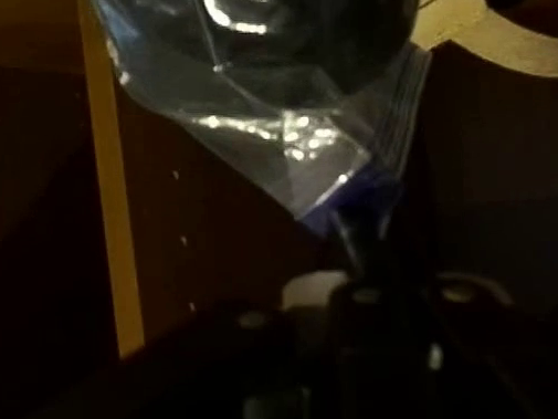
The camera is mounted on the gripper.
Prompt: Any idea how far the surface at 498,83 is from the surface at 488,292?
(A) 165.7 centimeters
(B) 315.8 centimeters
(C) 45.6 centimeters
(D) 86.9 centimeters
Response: (C) 45.6 centimeters

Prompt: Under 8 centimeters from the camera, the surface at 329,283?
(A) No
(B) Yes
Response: (A) No

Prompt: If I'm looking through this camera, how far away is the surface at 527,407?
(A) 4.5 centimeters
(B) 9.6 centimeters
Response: (B) 9.6 centimeters

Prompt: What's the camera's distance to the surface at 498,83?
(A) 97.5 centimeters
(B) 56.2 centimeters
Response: (B) 56.2 centimeters

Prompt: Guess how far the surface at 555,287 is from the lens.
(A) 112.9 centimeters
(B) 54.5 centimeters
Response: (B) 54.5 centimeters

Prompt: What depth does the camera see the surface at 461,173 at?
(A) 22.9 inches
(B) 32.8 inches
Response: (A) 22.9 inches

